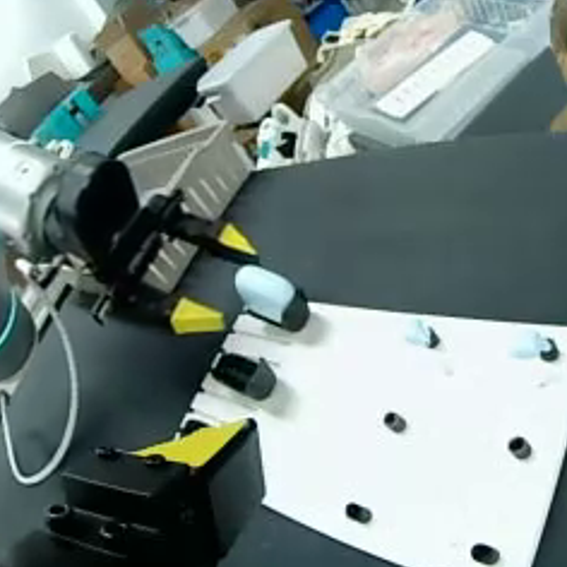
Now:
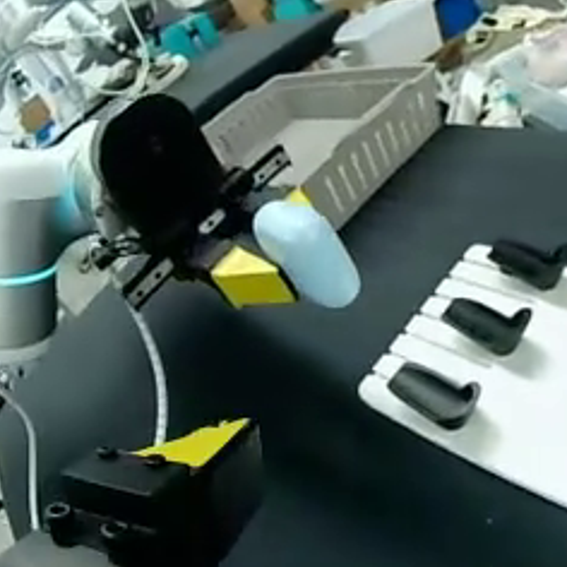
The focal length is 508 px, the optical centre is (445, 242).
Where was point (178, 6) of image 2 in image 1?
[68, 78]
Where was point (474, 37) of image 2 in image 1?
[320, 58]
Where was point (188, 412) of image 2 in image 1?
hidden
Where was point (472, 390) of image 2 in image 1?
hidden
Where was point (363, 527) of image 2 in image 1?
hidden
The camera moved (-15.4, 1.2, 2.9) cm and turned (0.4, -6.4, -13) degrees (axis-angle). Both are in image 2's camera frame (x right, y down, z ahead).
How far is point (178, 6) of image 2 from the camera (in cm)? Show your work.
Match in image 1: (68, 78)
Lens distortion: too large to triangulate
Estimated depth ≈ 381.4 cm
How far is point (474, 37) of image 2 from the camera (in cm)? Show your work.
Match in image 1: (320, 58)
Lens distortion: too large to triangulate
Estimated depth ≈ 136.1 cm
